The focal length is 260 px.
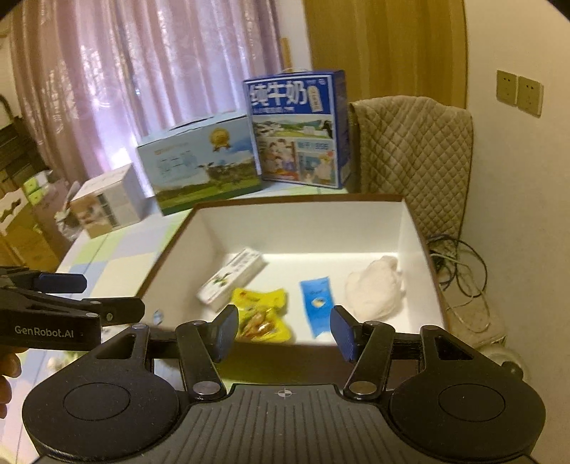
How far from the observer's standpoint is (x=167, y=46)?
3.486 feet

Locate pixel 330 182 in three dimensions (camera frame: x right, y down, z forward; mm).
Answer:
(114, -155, 625)

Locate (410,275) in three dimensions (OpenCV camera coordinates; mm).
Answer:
(179, 40, 346)

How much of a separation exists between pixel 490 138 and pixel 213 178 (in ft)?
2.629

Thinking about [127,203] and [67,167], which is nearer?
[127,203]

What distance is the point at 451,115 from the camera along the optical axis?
60.1 centimetres

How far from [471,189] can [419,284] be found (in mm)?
674

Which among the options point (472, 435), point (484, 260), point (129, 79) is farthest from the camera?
point (129, 79)

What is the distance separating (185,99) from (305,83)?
112.7 cm

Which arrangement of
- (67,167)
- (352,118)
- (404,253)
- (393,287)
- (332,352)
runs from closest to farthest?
(332,352)
(393,287)
(404,253)
(352,118)
(67,167)

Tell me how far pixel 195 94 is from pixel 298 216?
1.315 meters

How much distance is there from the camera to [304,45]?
22.69 inches

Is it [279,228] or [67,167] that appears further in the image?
[67,167]

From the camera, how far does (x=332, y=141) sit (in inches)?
21.77

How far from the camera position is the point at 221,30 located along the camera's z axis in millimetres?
1049

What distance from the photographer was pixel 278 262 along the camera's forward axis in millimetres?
469

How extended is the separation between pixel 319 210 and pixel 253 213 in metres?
0.108

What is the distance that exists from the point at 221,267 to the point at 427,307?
34.9cm

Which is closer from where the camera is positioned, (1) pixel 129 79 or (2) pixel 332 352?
(2) pixel 332 352

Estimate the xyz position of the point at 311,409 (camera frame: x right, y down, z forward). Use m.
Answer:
(0.006, 0.036, 0.051)

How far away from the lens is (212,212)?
1.455ft

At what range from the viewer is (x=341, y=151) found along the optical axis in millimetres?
582

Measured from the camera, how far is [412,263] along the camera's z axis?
33.6cm
